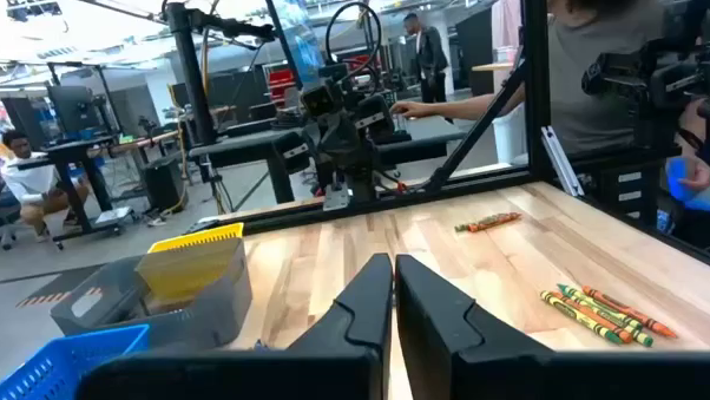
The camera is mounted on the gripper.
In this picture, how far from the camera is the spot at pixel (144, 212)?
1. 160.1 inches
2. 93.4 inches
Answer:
1.
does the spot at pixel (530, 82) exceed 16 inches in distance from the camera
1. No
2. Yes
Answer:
2.
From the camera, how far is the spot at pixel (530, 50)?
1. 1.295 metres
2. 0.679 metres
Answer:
2.
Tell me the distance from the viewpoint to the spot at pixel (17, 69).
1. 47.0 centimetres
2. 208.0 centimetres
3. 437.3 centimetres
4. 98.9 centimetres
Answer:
3.
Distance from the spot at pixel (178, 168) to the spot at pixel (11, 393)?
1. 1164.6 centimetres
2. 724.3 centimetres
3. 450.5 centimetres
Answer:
3.
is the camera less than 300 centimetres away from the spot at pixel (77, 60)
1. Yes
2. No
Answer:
2.
